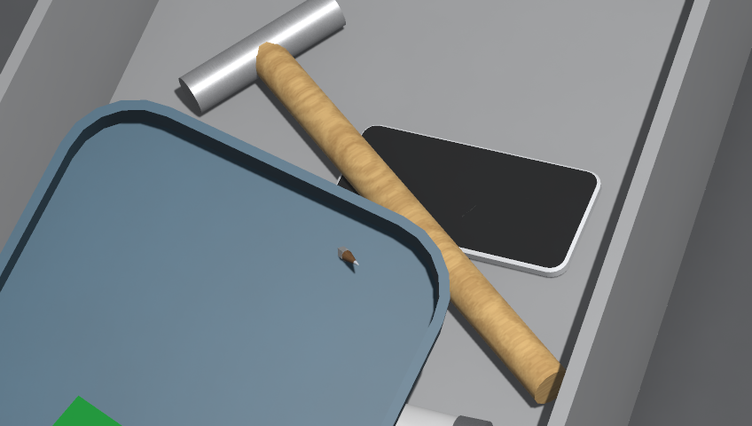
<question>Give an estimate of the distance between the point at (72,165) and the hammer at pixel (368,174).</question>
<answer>0.7 feet</answer>
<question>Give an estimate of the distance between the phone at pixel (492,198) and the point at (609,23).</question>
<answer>0.5 feet</answer>
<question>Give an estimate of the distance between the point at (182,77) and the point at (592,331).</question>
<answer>1.3 feet</answer>
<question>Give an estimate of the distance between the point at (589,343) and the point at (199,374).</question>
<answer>0.7 feet</answer>
